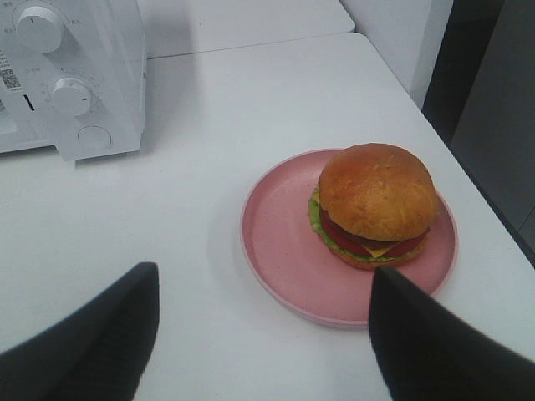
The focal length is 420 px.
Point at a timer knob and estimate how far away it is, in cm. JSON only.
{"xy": [71, 95], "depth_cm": 42.3}
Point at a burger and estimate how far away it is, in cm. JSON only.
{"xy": [374, 200], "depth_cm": 34.3}
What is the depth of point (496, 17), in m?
1.155
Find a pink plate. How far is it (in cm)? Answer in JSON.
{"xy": [292, 263], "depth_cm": 40.3}
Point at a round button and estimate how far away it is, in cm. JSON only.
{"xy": [39, 27], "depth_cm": 37.0}
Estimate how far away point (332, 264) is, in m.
0.400
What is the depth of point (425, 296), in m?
0.099
